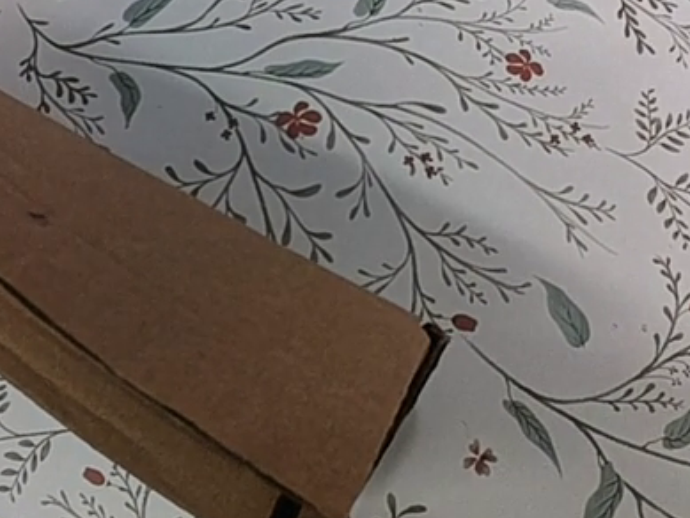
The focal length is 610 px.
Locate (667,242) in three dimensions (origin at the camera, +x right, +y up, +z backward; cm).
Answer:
(11.7, 0.4, -19.8)

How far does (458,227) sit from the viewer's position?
0.668ft

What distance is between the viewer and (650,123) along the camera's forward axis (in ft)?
0.684

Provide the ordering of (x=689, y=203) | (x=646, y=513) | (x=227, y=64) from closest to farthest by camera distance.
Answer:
(x=646, y=513)
(x=689, y=203)
(x=227, y=64)

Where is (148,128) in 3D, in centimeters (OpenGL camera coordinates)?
(-7.5, 4.9, -21.8)

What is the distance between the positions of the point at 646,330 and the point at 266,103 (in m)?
0.160

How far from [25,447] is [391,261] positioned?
148 mm

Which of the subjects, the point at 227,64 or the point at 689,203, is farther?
the point at 227,64

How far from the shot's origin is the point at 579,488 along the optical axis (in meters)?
0.182

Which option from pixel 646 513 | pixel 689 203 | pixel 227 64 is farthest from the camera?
pixel 227 64

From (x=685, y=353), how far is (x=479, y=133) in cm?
10.9

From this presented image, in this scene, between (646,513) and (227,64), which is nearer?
(646,513)

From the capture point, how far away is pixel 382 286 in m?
0.200

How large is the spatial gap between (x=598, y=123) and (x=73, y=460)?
0.742 feet

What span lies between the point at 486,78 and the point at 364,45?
0.049 m

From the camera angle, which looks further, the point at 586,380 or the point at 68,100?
the point at 68,100

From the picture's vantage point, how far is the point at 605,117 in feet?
0.688

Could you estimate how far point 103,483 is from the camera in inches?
7.43

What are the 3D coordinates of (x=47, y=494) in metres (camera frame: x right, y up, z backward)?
(-0.105, -0.087, -0.188)

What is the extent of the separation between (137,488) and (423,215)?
0.135m

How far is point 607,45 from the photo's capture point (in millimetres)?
217

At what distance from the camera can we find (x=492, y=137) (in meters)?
0.210

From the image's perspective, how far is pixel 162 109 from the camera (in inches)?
8.66
